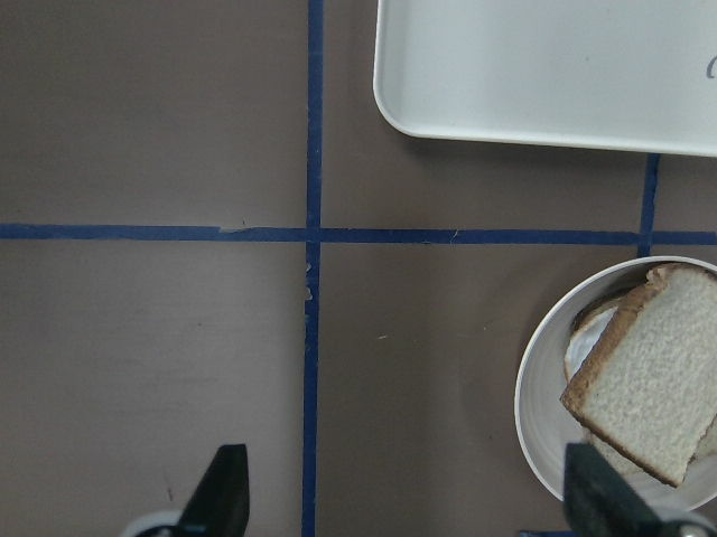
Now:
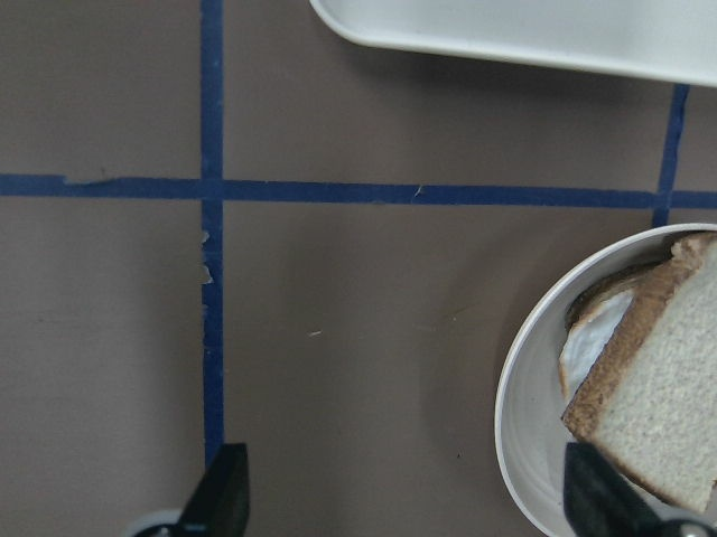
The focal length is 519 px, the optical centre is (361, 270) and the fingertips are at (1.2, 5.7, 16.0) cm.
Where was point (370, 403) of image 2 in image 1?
[422, 392]
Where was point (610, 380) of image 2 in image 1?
[594, 370]
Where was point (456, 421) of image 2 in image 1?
[487, 409]
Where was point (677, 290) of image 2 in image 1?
[646, 305]
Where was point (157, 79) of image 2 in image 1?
[279, 163]
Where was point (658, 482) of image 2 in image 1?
[638, 453]
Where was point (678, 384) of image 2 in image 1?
[651, 377]
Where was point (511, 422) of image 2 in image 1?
[530, 411]
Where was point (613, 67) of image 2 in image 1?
[598, 143]
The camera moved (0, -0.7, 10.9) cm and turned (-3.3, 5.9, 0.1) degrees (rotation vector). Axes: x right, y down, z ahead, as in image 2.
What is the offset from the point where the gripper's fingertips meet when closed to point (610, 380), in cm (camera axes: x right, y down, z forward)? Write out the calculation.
Same point in image 1: (594, 370)
Lens distortion: small
With the camera's turn undone = (594, 370) rotated by (3.3, -5.9, -0.1) degrees = (531, 336)
Shift in x = 531 - 610 = -79 px
Pixels from centre = 531 - 361 = 170 px
Depth = (focal length * move right - pixels from centre * move ahead) / shift = (519 * 0 - 170 * 10.9) / (-79) = (0 - 1853) / (-79) = -1853 / (-79) = 23.5 cm
Right of the camera = (x - centre x) * depth / focal length = (610 - 361) * 23.5 / 519 = 11.3 cm
Down from the camera = (y - centre y) * depth / focal length = (380 - 270) * 23.5 / 519 = 5.0 cm
From the fingertips = (right, down, depth) - fingertips = (11.3, 5.0, 23.5) - (1.2, 5.7, 16.0) = (10.1, -0.7, 7.5) cm
Would closing now pinch that exact spot? no
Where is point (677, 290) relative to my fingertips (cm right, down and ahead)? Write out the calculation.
Same point in image 1: (646, 305)
Lens distortion: small
With the camera's turn undone = (646, 305) rotated by (3.3, -5.9, -0.1) degrees = (579, 274)
Shift in x = 579 - 677 = -98 px
Pixels from centre = 579 - 361 = 218 px
Depth = (focal length * move right - pixels from centre * move ahead) / shift = (519 * 0 - 218 * 10.9) / (-98) = (0 - 2376.2) / (-98) = -2376.2 / (-98) = 24.2 cm
Right of the camera = (x - centre x) * depth / focal length = (677 - 361) * 24.2 / 519 = 14.7 cm
Down from the camera = (y - centre y) * depth / focal length = (290 - 270) * 24.2 / 519 = 0.9 cm
From the fingertips = (right, down, depth) - fingertips = (14.7, 0.9, 24.2) - (1.2, 5.7, 16.0) = (13.5, -4.8, 8.2) cm
Would closing now pinch that exact spot? no
